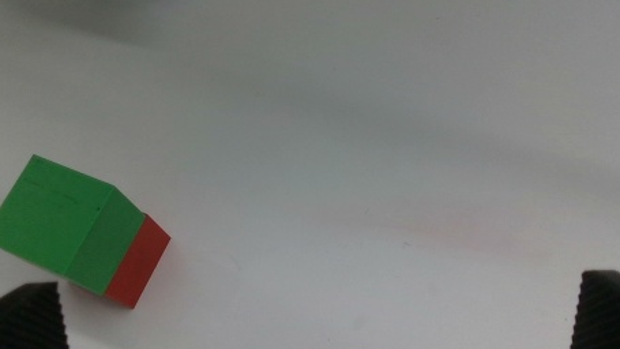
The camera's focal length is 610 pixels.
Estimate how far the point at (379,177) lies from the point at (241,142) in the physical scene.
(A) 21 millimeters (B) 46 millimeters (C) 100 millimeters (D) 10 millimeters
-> (C) 100 millimeters
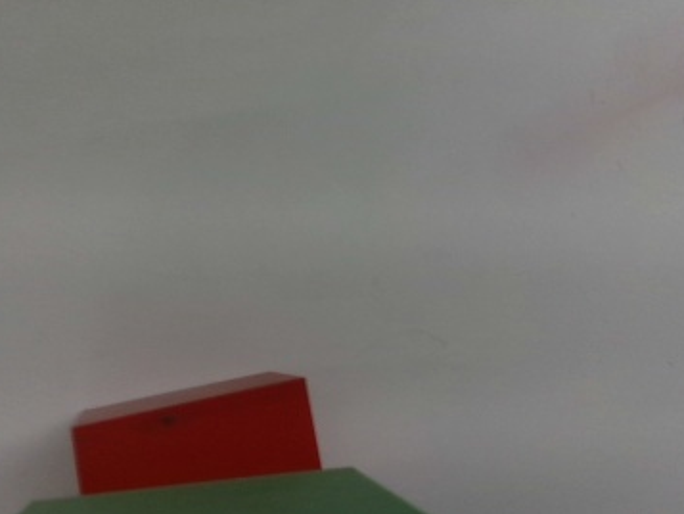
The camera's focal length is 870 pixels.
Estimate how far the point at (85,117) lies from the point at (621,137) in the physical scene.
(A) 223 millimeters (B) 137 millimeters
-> (B) 137 millimeters
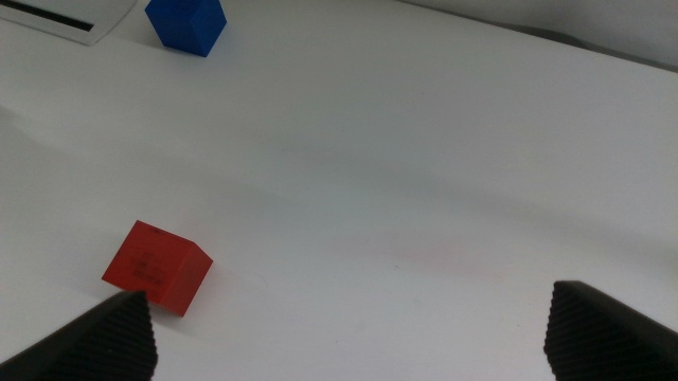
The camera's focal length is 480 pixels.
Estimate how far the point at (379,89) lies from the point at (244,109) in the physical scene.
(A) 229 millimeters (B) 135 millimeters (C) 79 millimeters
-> (B) 135 millimeters
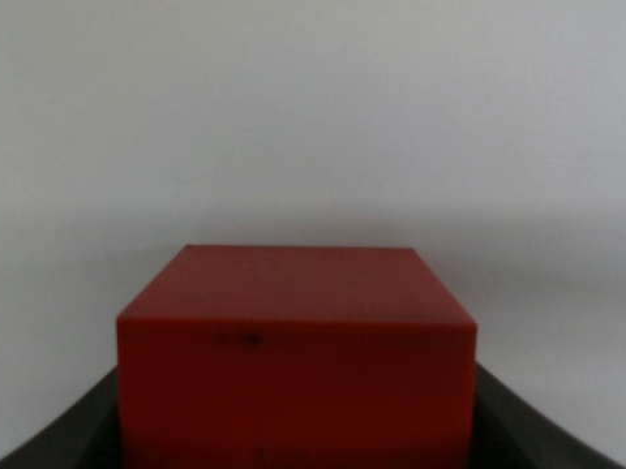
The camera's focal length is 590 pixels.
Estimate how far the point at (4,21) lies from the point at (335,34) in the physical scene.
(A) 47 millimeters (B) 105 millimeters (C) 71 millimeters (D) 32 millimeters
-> (C) 71 millimeters
